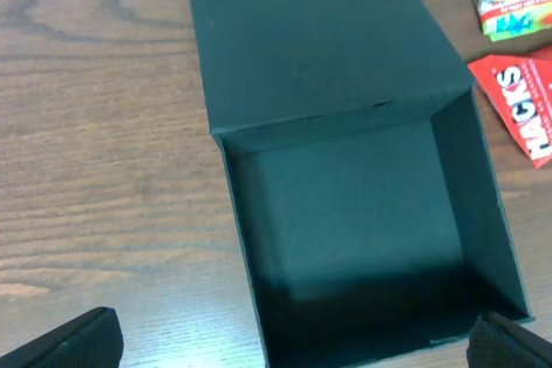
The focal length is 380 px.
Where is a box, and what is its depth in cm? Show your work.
Pixel: (345, 125)
Endpoints: (230, 186), (481, 130)
Size in pixels = √((481 − 230)² + (186 − 130)²) = 257 px
Real size ≈ 21.3 cm
Distance from the camera = focal length × real size / size in pixels = 380 × 21.3 / 257 = 31.5 cm
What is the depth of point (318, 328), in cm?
34.1
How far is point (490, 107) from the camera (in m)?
0.37
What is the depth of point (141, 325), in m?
0.33
